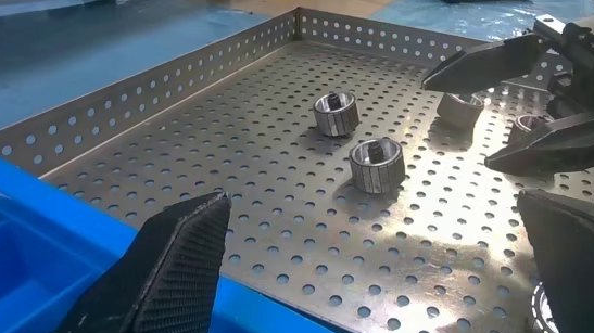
Query: Exceeds 2 cm in width: the metal roller at pixel (377, 164)?
Result: yes
Query: How much distance separates the camera from the metal roller at pixel (377, 164)? (in centimeters)
Result: 26.8
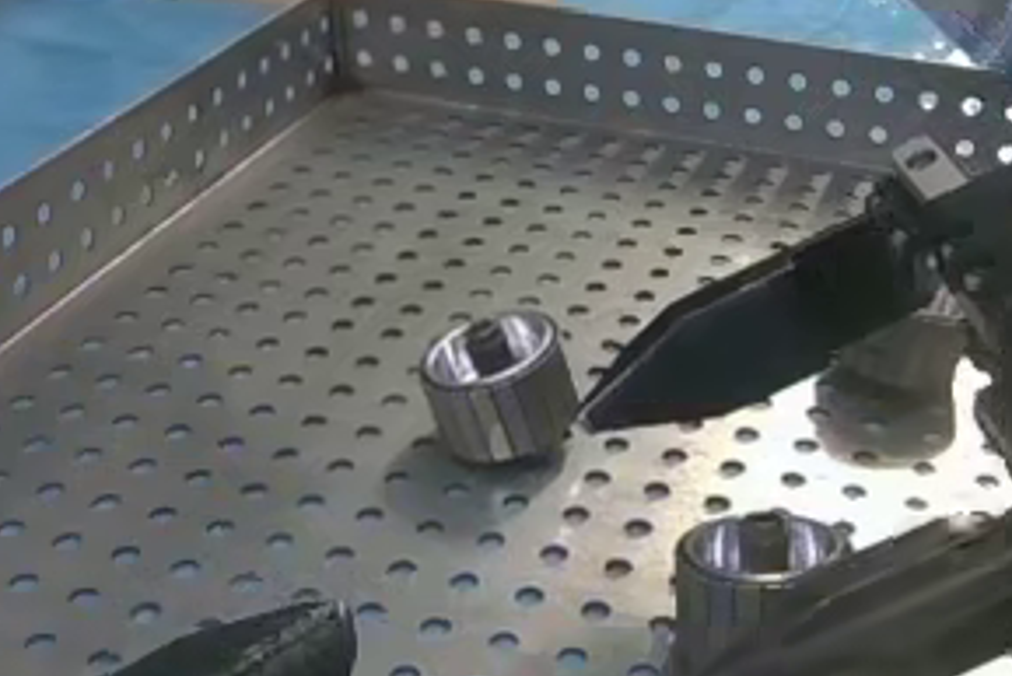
Query: How much distance separates the camera from the metal roller at pixel (502, 390)? (in centimeters)
Result: 31.5
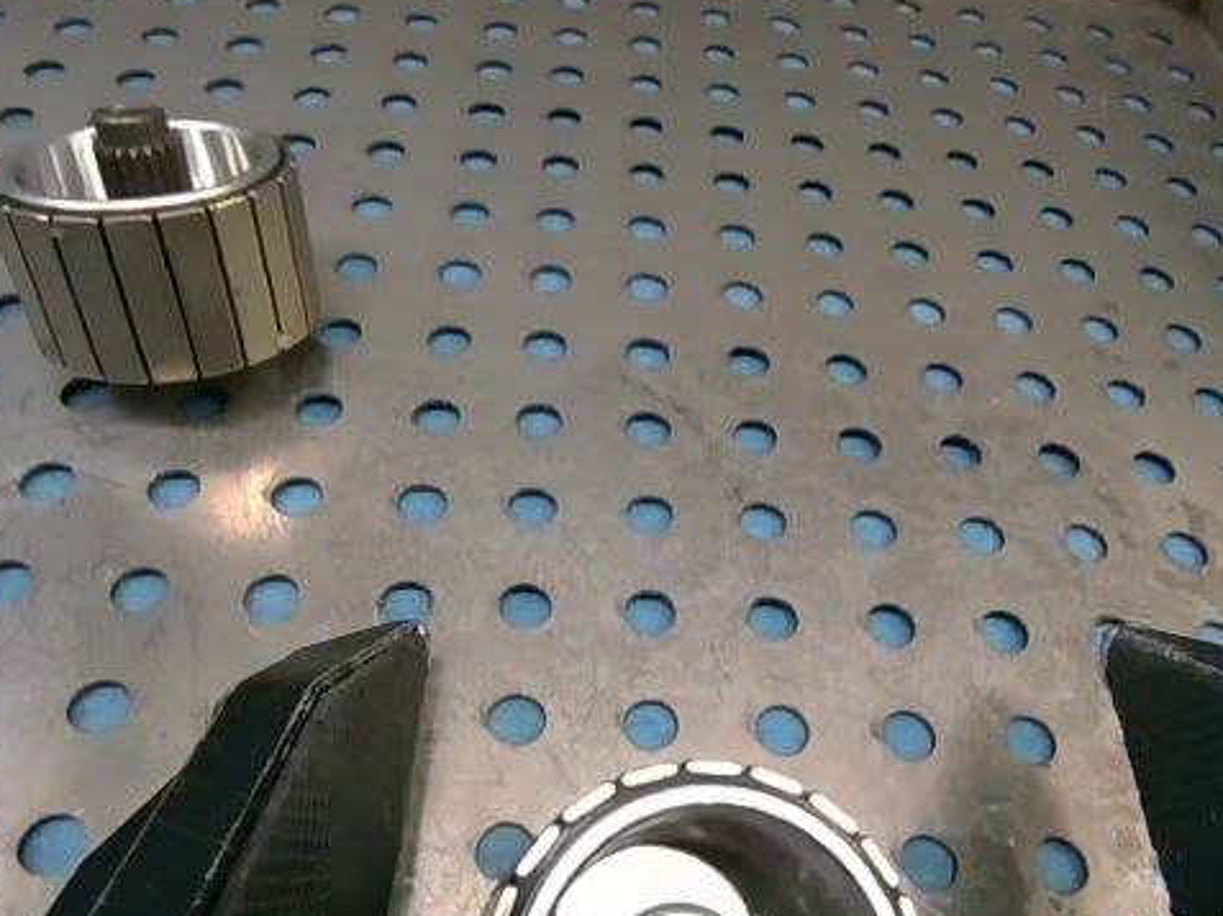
Query: How much distance separates the camera from the metal roller at pixel (155, 245)? (in centimeters)
Result: 11.4
